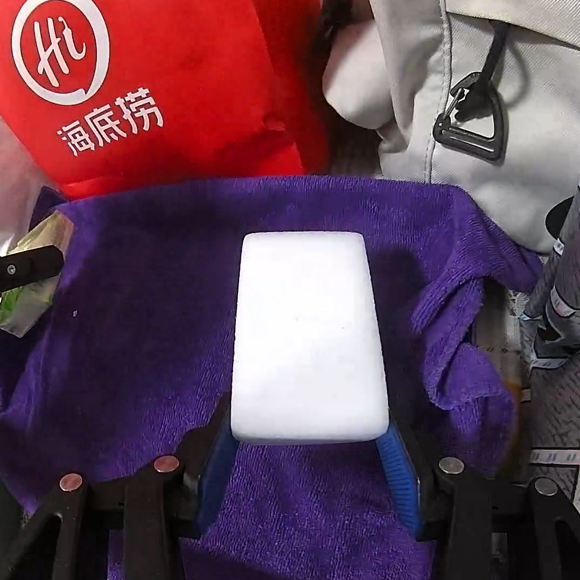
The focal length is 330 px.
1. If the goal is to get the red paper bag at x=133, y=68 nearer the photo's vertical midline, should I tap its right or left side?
left
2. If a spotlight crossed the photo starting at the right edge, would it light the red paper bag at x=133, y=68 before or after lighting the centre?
after
